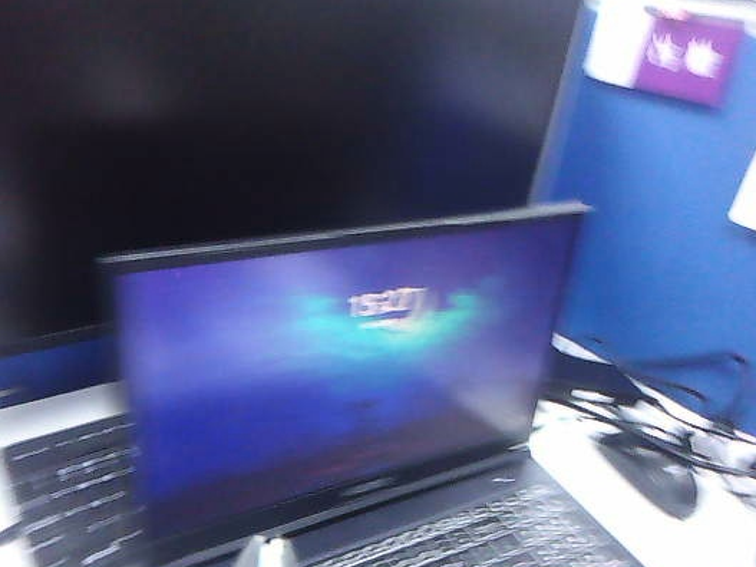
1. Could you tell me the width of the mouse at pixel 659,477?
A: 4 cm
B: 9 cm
A
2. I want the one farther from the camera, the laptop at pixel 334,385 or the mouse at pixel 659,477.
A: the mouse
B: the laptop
A
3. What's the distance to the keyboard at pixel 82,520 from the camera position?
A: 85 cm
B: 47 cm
B
